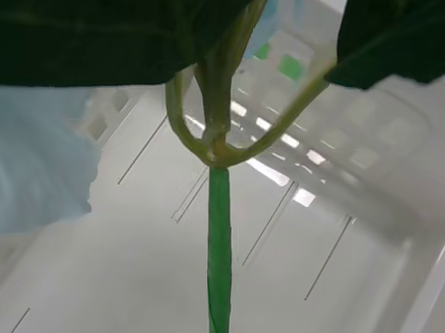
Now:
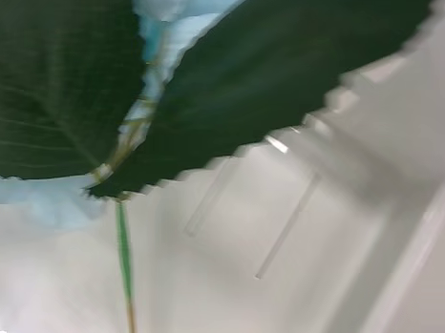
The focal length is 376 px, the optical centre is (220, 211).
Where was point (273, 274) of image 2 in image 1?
[318, 297]
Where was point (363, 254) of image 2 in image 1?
[391, 280]
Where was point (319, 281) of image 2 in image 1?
[356, 304]
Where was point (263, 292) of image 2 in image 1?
[310, 312]
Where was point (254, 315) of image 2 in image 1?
[303, 332]
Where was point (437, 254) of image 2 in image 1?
out of view
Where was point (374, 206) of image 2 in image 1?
[398, 241]
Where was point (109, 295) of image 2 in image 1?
[186, 313]
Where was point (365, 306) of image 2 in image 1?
[396, 322]
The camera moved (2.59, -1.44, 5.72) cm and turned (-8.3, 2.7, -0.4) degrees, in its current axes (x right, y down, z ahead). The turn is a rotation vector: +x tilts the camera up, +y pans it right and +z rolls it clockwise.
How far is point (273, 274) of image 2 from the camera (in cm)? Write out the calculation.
Match in image 1: (318, 297)
Lens distortion: small
Without the rotation = (318, 297) rotated by (8.3, -2.7, 0.4) degrees = (297, 241)
Parallax in y = 241 - 274 = -33 px
Pixels from centre = 241 - 211 = 30 px
Depth = (focal length * move down - pixels from centre * move ahead) / parallax = (376 * (-1.44) - 30 * 5.72) / (-33) = (-541.44 - 171.6) / (-33) = -713.04 / (-33) = 21.6 cm
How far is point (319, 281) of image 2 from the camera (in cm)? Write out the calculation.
Match in image 1: (356, 304)
Lens distortion: small
Without the rotation = (356, 304) rotated by (8.3, -2.7, 0.4) degrees = (333, 248)
Parallax in y = 248 - 281 = -33 px
Pixels from centre = 248 - 211 = 37 px
Depth = (focal length * move down - pixels from centre * move ahead) / parallax = (376 * (-1.44) - 37 * 5.72) / (-33) = (-541.44 - 211.64) / (-33) = -753.08 / (-33) = 22.8 cm
